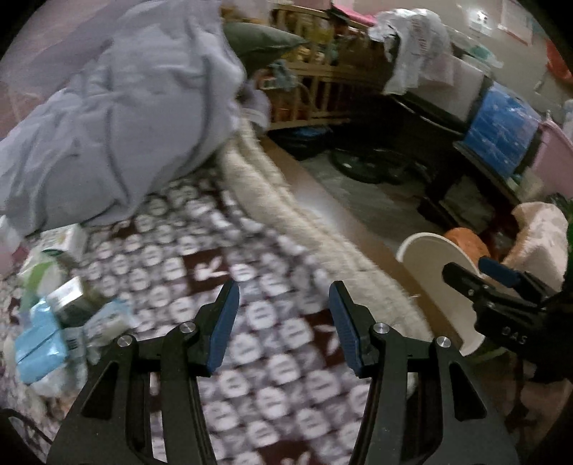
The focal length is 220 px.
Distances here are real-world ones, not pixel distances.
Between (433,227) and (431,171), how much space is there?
44.3 centimetres

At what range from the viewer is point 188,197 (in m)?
0.270

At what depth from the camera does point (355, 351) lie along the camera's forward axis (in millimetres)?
70

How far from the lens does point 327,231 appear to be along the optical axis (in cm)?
23.3

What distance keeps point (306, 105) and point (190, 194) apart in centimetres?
91.2

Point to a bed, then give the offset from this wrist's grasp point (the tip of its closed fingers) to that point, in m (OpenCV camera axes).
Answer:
(272,358), offset (-0.009, 0.074, 0.040)

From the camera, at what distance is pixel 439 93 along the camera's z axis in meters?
0.738

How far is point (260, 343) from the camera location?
0.585 feet

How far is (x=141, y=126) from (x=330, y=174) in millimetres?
1023

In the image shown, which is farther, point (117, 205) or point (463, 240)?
point (463, 240)

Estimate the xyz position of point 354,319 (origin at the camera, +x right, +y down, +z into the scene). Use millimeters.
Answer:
(29, 36, 84)

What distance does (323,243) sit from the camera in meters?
0.212

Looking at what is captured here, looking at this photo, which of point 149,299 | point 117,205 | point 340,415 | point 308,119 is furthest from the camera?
point 308,119

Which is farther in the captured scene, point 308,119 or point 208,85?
point 308,119

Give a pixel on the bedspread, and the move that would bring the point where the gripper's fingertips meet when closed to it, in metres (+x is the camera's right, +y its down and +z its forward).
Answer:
(251, 279), offset (-0.033, 0.012, 0.091)

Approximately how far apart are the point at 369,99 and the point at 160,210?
129.4 cm

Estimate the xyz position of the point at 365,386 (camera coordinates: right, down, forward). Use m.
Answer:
(0.066, 0.125, 0.139)

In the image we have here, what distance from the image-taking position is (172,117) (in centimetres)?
21.4

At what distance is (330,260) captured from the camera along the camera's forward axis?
0.202 meters
